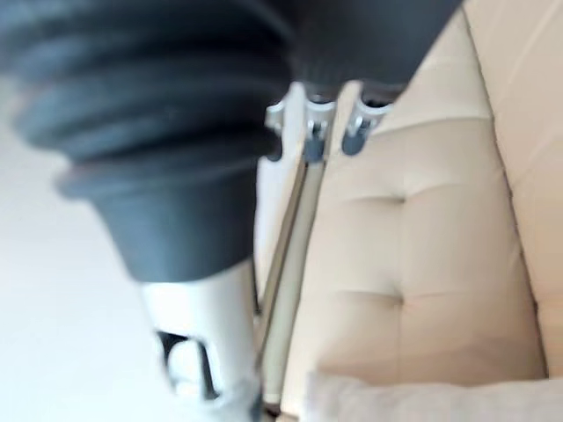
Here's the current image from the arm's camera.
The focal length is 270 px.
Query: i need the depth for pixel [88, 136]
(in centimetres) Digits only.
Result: 6.0
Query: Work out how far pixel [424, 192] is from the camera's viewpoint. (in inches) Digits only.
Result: 20.0
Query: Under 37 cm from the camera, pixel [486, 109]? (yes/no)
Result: No
